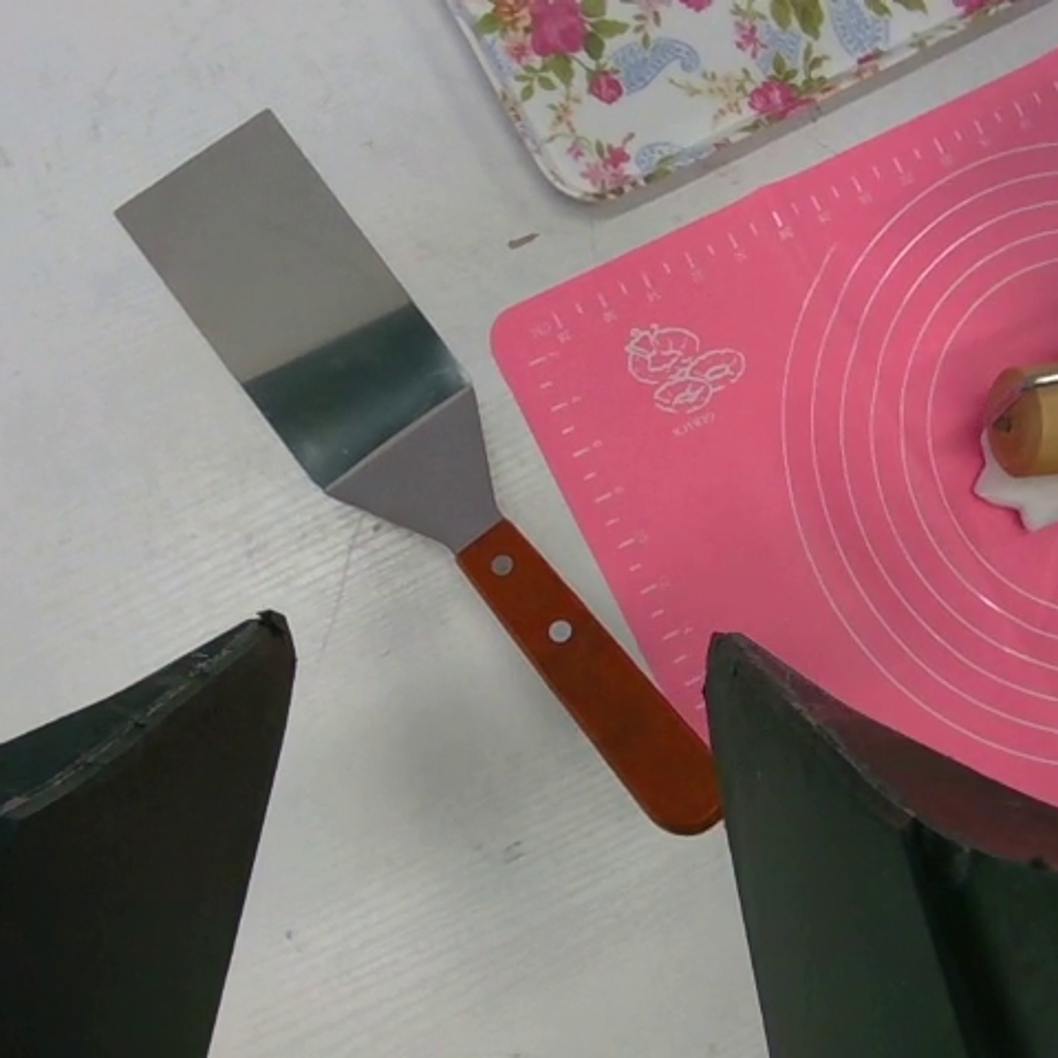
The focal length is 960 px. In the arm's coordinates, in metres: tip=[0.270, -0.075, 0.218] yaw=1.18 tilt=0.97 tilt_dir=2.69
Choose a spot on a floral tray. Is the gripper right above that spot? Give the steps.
Floral tray: at (638, 82)
Going straight down, the gripper lands at: (468, 630)
Offset right in the picture ≈ 0.064 m
Offset up in the picture ≈ 0.213 m
Picture right, in the arm's axes = (cos(yaw), sin(yaw)) = (cos(1.18), sin(1.18)) = (0.381, 0.925)
Picture up, in the arm's axes = (-sin(yaw), cos(yaw)) = (-0.925, 0.381)
Move = offset right × picture right + offset up × picture up = 0.064 × (0.381, 0.925) + 0.213 × (-0.925, 0.381) = (-0.173, 0.140) m
Target = tip + move = (0.270, -0.075) + (-0.173, 0.140) = (0.097, 0.065) m
Length of the move = √((-0.173)² + 0.140²) = 0.223 m
Lined up (within 0.02 m)? 0.223 ≥ 0.02, so no
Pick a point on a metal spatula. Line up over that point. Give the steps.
Metal spatula: at (261, 254)
Going straight down, the gripper lands at: (468, 630)
Offset right in the picture ≈ -0.080 m
Offset up in the picture ≈ 0.141 m
Picture right, in the arm's axes = (cos(yaw), sin(yaw)) = (cos(1.18), sin(1.18)) = (0.381, 0.925)
Picture up, in the arm's axes = (-sin(yaw), cos(yaw)) = (-0.925, 0.381)
Move = offset right × picture right + offset up × picture up = -0.080 × (0.381, 0.925) + 0.141 × (-0.925, 0.381) = (-0.161, -0.020) m
Target = tip + move = (0.270, -0.075) + (-0.161, -0.020) = (0.109, -0.095) m
Length of the move = √((-0.161)² + (-0.020)²) = 0.162 m
Already lined up (within 0.02 m)? 0.162 ≥ 0.02, so no
